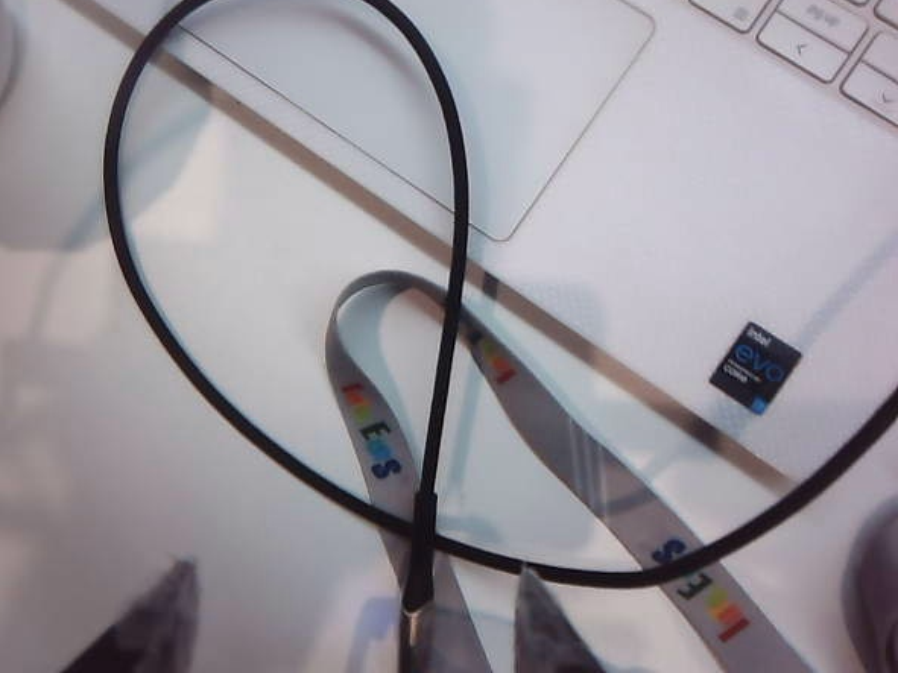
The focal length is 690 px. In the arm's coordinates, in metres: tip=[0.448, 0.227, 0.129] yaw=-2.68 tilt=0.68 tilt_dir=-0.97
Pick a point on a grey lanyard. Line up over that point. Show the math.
Grey lanyard: pixel (366, 429)
Where the gripper would land: (423, 492)
Offset right in the picture ~ -0.016 m
Offset up in the picture ~ 0.015 m
Picture right, in the arm's axes = (cos(yaw), sin(yaw)) = (cos(-2.68), sin(-2.68)) = (-0.895, -0.445)
Picture up, in the arm's axes = (-sin(yaw), cos(yaw)) = (0.445, -0.895)
Move = offset right * picture right + offset up * picture up = -0.016 * (-0.895, -0.445) + 0.015 * (0.445, -0.895) = (0.021, -0.006) m
Goal = tip + move = (0.448, 0.227) + (0.021, -0.006) = (0.469, 0.221) m
Length of the move = sqrt(0.021**2 + (-0.006)**2) = 0.022 m
Already lined up (within 0.02 m)? 0.022 >= 0.02, so no
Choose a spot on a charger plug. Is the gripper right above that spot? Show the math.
Charger plug: pixel (417, 616)
Where the gripper would land: (423, 492)
Offset right in the picture ~ -0.002 m
Offset up in the picture ~ -0.030 m
Picture right, in the arm's axes = (cos(yaw), sin(yaw)) = (cos(-2.68), sin(-2.68)) = (-0.895, -0.445)
Picture up, in the arm's axes = (-sin(yaw), cos(yaw)) = (0.445, -0.895)
Move = offset right * picture right + offset up * picture up = -0.002 * (-0.895, -0.445) + (-0.030) * (0.445, -0.895) = (-0.012, 0.028) m
Goal = tip + move = (0.448, 0.227) + (-0.012, 0.028) = (0.436, 0.255) m
Length of the move = sqrt((-0.012)**2 + 0.028**2) = 0.030 m
Lined up (within 0.02 m)? 0.030 >= 0.02, so no
